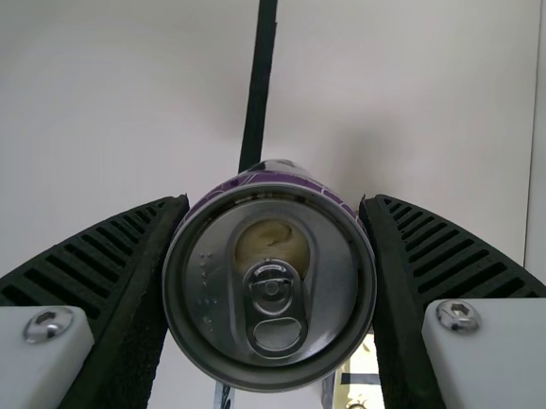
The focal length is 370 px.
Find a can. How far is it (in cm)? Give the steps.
Position in the image: (269, 276)
Endpoints: (195, 364), (343, 202)
Size in the image = sqrt((343 - 195)**2 + (364 - 202)**2) = 219 px
True size ~ 5.6 cm
Distance from the camera = focal length * true size / size in the image = 370 * 5.6 / 219 = 9.5 cm
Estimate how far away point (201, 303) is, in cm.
9.5
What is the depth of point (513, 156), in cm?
41.2
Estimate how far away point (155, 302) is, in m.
0.088
